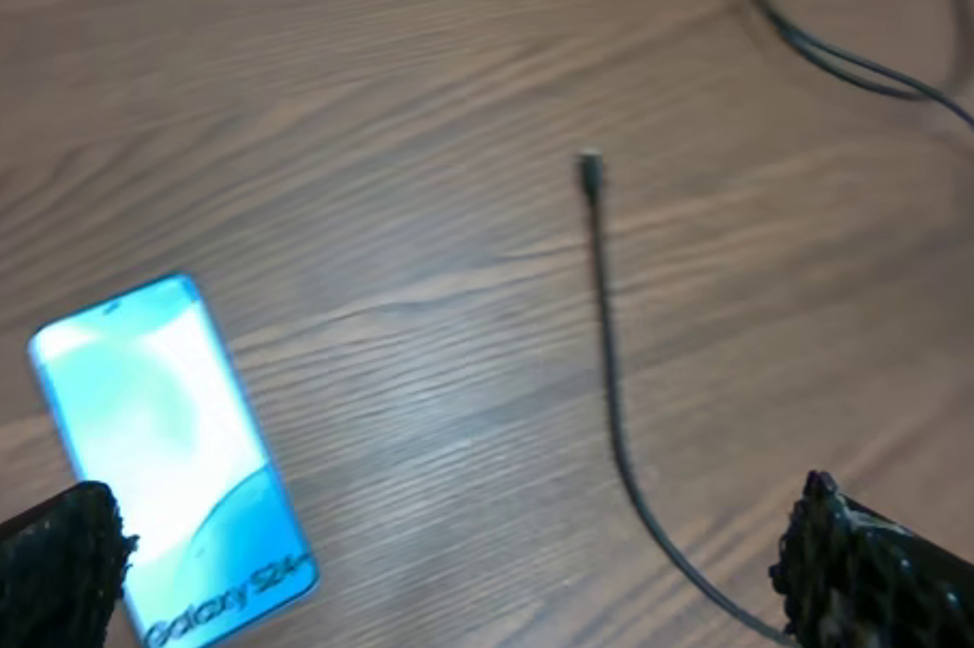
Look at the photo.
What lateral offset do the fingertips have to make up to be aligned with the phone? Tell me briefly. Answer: Maybe 5.4in to the left.
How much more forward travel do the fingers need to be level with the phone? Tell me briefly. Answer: Approximately 6.9in.
